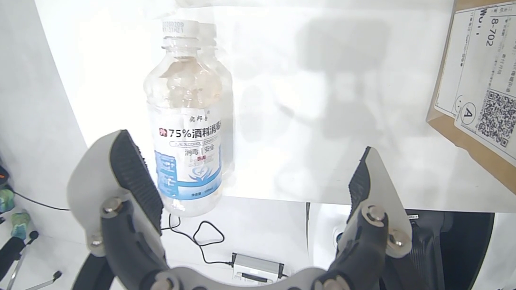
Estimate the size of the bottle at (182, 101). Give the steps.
Real size ≈ 17.7 cm
Endpoints: (182, 20), (182, 216)
Size in pixels = 216 − 20 = 196 px
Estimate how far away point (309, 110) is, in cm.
21.9
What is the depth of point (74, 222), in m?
1.441
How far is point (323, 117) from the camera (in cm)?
21.9
